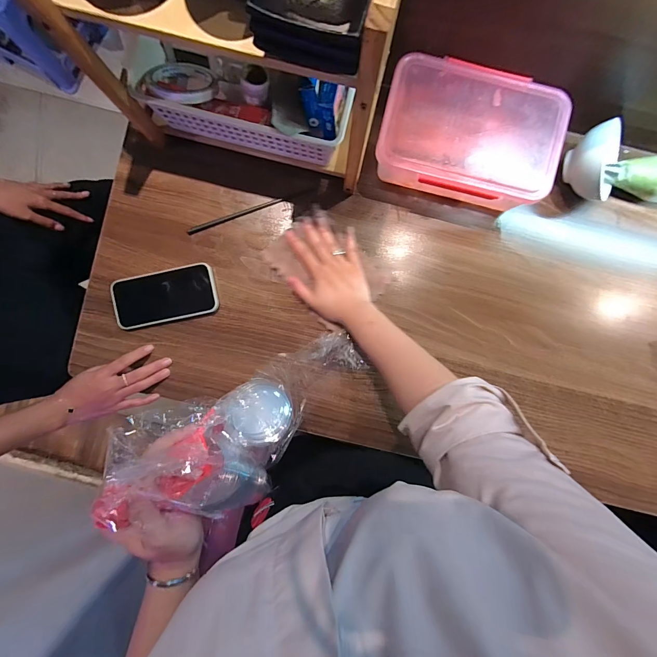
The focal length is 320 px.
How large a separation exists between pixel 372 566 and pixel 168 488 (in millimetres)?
183

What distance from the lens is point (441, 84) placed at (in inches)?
17.97

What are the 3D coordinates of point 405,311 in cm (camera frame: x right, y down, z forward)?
(12.9, -2.8, 53.9)

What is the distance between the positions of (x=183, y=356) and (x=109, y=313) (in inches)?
5.36

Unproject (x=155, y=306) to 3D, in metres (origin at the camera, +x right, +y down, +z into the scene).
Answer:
(-0.284, -0.035, 0.529)

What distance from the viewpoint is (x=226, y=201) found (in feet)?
1.753

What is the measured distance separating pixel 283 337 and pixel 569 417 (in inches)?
19.79

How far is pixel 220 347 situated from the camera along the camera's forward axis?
1.781 ft

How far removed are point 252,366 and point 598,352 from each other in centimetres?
58.0

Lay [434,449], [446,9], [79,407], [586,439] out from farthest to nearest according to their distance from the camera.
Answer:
[586,439] → [79,407] → [446,9] → [434,449]

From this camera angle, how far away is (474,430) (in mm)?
307

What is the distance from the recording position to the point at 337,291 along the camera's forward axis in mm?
493

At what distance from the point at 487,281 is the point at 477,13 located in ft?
1.212

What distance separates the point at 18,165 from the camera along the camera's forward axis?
49.01 inches

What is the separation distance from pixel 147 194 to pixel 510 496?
2.059ft

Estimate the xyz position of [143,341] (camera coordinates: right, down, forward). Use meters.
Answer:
(-0.309, 0.021, 0.538)

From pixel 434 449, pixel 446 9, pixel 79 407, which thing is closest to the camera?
pixel 434 449

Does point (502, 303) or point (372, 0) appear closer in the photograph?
point (372, 0)

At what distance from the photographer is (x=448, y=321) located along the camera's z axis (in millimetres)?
538

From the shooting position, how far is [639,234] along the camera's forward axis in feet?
1.792

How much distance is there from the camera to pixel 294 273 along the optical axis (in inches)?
20.61

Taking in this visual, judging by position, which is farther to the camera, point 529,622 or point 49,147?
point 49,147
